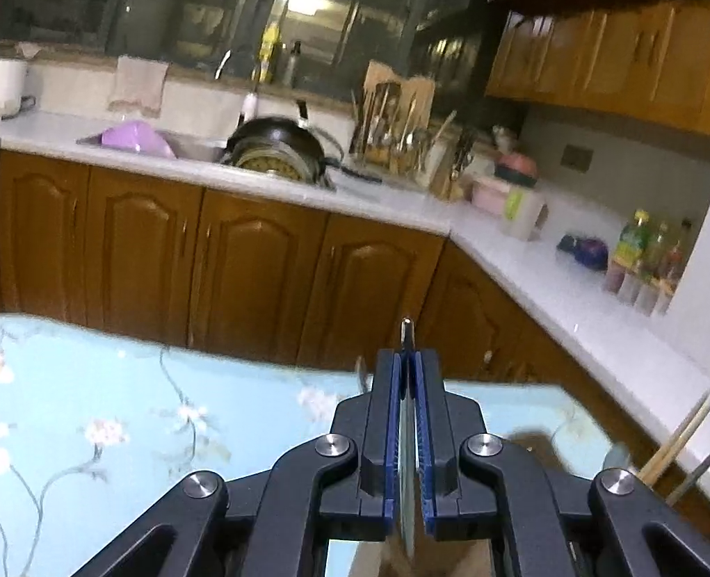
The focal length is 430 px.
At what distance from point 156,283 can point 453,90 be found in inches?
57.08

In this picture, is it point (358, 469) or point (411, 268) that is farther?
point (411, 268)

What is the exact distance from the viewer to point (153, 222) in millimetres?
1078

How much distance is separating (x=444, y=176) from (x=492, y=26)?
830 mm

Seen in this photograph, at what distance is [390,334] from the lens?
1.364 m

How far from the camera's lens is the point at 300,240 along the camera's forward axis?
117.8 cm

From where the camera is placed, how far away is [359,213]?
1169 millimetres

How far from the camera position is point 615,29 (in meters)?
0.910

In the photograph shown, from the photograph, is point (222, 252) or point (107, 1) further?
point (107, 1)

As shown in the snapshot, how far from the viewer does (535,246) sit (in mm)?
1285

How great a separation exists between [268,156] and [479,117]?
1110 millimetres

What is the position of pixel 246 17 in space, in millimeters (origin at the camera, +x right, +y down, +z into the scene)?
(-479, -1085, 1465)

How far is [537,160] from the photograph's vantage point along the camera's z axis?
5.655 feet

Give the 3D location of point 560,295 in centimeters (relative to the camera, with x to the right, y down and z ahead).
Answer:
(44.9, 2.2, 86.6)

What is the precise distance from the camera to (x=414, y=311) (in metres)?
1.341

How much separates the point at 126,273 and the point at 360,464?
4.075 ft

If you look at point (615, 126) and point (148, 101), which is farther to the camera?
point (148, 101)
